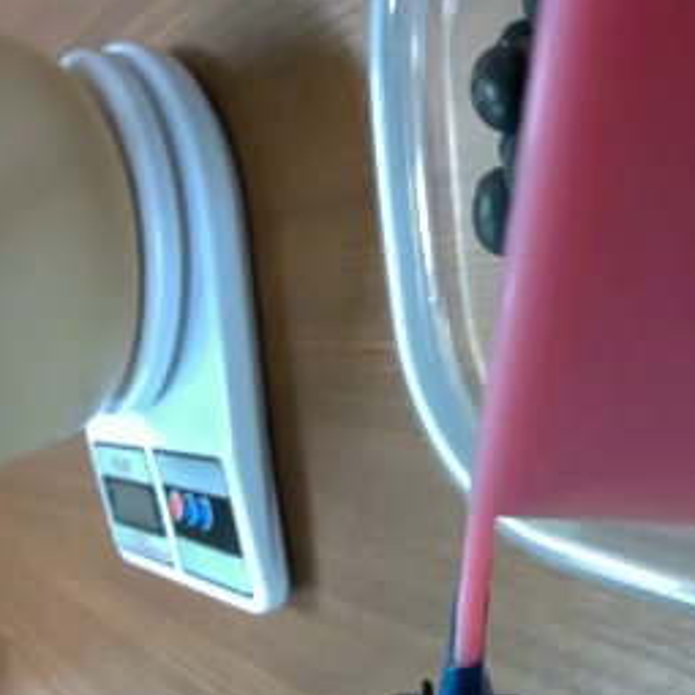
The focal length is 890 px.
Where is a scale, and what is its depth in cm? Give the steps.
Position in the image: (178, 429)
Edges: (129, 45), (197, 589)
Span in the image = √((197 − 129)² + (589 − 45)²) = 548 px
Real span ≈ 21.2 cm
Depth = focal length × real span ÷ span in the image = 890 × 21.2 ÷ 548 = 34.4 cm
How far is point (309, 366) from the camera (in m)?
0.307
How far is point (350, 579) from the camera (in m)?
0.306
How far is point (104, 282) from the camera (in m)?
0.288
